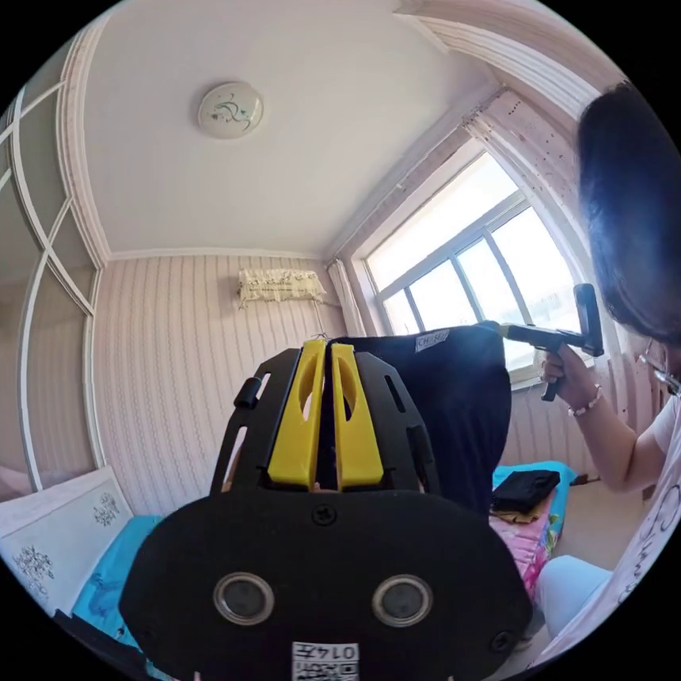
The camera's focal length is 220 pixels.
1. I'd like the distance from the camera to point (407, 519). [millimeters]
about 45 mm
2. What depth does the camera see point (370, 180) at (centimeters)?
about 215.3 cm
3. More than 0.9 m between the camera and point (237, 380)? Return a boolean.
true
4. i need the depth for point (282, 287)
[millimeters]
about 2597 mm
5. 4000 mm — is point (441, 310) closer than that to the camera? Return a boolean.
true
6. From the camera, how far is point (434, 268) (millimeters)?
about 2261 mm
